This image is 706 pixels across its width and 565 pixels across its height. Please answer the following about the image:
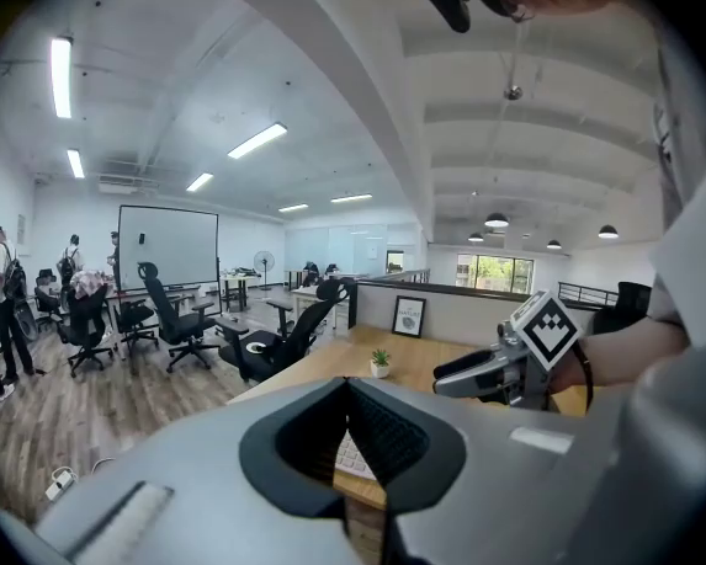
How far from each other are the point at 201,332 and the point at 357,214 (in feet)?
17.419

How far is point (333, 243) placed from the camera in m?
6.072

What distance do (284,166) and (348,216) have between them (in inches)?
95.80

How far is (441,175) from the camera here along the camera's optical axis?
4.566m

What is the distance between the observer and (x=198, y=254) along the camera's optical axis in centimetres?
196.8

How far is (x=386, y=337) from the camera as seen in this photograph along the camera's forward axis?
35.45 inches

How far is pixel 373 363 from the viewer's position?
0.564m

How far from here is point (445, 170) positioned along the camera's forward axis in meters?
4.291

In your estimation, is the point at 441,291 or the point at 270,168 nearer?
the point at 441,291

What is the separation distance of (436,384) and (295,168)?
5.716 m

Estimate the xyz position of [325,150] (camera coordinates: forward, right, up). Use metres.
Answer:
(3.885, -0.623, 3.132)

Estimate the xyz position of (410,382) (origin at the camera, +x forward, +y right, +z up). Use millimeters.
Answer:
(537, 188, -319)

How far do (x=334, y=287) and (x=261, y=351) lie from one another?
769 mm

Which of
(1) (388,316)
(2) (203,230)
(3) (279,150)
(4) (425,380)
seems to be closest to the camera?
(4) (425,380)

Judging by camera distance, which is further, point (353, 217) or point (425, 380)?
point (353, 217)

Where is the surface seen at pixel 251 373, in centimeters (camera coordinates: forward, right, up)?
(102.8, -65.1, -58.5)

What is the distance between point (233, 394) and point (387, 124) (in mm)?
2557

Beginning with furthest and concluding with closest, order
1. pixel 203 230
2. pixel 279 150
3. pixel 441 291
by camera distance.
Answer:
pixel 279 150 > pixel 203 230 > pixel 441 291

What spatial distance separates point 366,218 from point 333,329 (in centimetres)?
398.3

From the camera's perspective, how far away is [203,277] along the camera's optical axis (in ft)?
6.698

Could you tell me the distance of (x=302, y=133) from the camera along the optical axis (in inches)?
125.61

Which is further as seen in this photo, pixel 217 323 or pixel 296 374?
pixel 217 323

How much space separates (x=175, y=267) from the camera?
1.709m
